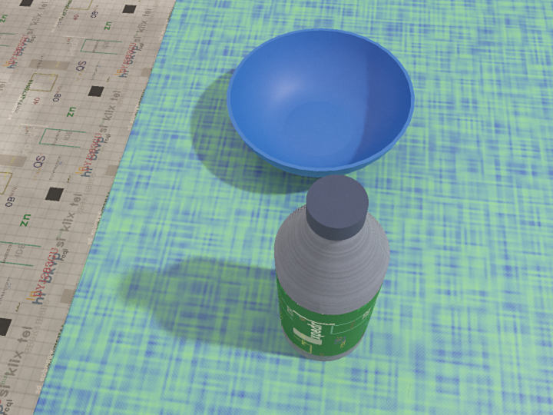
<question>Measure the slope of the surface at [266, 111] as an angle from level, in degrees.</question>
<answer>35</answer>
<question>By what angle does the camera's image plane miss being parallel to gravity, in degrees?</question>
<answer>60</answer>
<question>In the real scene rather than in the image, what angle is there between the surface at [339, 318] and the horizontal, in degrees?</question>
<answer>90</answer>
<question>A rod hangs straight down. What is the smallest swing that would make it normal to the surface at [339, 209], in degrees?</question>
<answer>0</answer>
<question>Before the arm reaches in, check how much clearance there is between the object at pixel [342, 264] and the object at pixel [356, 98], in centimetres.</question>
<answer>6.9</answer>
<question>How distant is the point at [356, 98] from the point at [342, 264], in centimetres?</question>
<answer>27.0</answer>
